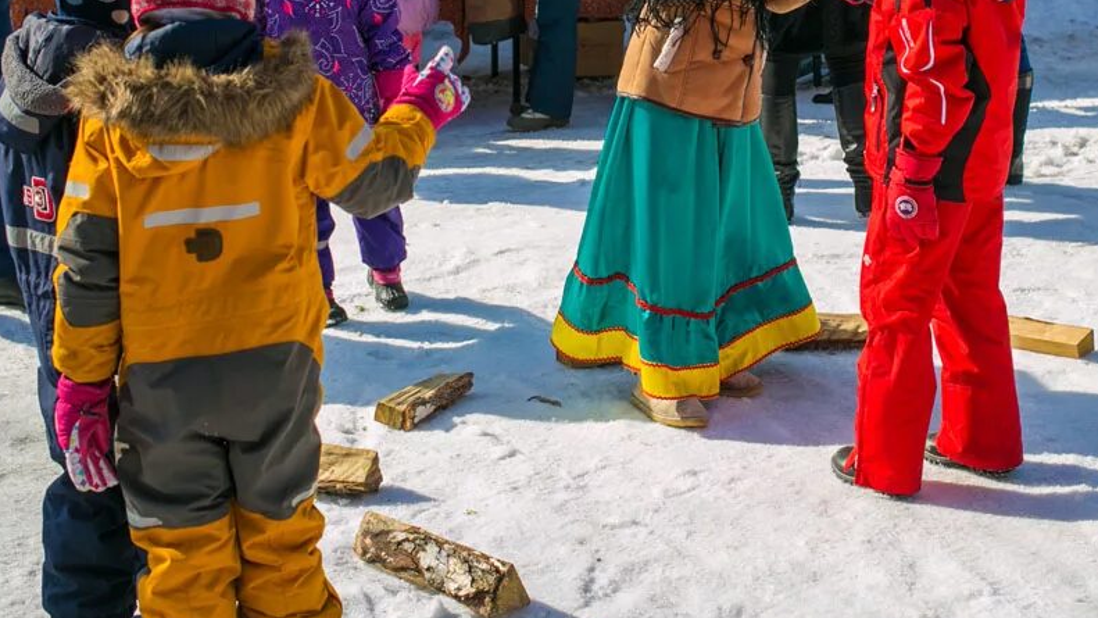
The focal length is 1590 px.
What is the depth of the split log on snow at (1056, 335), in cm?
492.2
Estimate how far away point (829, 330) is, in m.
4.97
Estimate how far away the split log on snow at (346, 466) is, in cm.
396.1
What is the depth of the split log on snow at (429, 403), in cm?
444.9
